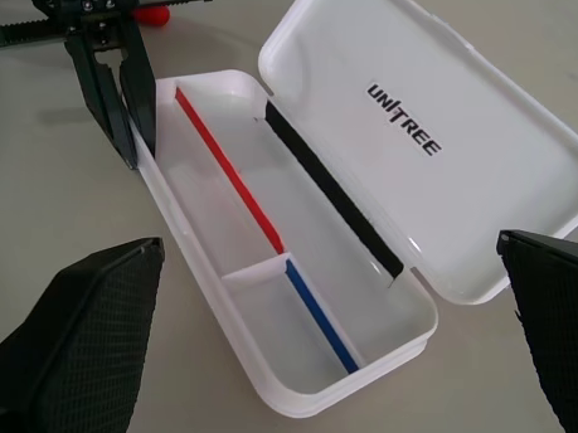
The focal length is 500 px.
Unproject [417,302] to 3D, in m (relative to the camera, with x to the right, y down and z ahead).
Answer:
(0.064, 0.043, 0.246)

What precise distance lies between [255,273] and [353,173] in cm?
8.1

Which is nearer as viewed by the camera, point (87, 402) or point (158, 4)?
point (87, 402)

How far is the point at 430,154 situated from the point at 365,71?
0.061m

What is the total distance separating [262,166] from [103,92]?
100 mm

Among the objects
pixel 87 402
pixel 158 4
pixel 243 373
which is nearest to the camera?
pixel 87 402

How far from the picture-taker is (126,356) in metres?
0.082

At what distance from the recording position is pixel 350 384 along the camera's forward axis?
0.657ft

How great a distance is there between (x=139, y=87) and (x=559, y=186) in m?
0.204

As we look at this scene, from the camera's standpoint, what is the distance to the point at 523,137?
0.220 meters

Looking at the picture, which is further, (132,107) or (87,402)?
(132,107)

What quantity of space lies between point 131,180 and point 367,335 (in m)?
0.144

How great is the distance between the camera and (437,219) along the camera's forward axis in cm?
24.1

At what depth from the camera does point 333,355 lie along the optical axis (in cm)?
22.7

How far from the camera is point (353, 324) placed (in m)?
0.240

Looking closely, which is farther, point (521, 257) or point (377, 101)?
point (377, 101)

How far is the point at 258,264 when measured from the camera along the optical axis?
243mm

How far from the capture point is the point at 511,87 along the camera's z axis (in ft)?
0.728

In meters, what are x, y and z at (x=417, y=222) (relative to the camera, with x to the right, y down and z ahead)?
(0.064, 0.003, 0.248)

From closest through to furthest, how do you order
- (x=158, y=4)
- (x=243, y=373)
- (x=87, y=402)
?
1. (x=87, y=402)
2. (x=243, y=373)
3. (x=158, y=4)

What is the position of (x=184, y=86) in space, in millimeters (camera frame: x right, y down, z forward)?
(-67, -84, 317)

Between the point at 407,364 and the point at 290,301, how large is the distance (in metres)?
0.061

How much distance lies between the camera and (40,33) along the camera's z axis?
26.1 centimetres
